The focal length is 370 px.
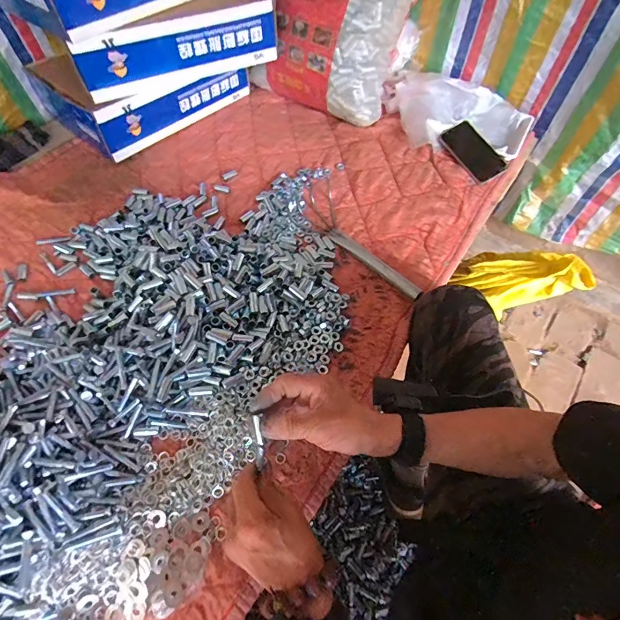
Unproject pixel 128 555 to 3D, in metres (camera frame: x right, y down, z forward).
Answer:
(-0.213, 0.288, 0.439)

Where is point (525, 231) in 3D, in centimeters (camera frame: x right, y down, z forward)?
(61.0, -22.2, 105.8)

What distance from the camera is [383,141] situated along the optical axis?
0.821 meters

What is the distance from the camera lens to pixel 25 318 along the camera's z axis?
0.601 m

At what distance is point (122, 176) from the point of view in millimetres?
783

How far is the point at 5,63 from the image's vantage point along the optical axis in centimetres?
74.9

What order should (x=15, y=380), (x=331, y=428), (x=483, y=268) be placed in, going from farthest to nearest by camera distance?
1. (x=483, y=268)
2. (x=15, y=380)
3. (x=331, y=428)

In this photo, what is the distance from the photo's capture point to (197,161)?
81.7 cm

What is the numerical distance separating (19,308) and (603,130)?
3.785 ft

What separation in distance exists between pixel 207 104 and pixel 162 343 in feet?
2.002

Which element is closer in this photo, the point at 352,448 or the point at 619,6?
the point at 352,448

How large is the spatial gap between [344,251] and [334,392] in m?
0.355

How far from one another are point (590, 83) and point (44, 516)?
3.689ft

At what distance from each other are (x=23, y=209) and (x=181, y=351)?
1.563 ft

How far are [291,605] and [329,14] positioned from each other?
900 millimetres

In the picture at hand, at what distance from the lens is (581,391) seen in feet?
3.467

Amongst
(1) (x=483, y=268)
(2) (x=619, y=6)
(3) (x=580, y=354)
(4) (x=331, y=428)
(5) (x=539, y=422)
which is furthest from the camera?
(3) (x=580, y=354)

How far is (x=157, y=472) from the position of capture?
0.495 metres

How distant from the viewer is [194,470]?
0.490 m

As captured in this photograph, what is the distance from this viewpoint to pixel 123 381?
0.522 meters

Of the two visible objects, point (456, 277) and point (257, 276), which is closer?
point (257, 276)

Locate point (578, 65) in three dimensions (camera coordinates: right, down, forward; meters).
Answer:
(0.522, -0.474, 0.727)

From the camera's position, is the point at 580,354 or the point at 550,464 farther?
the point at 580,354
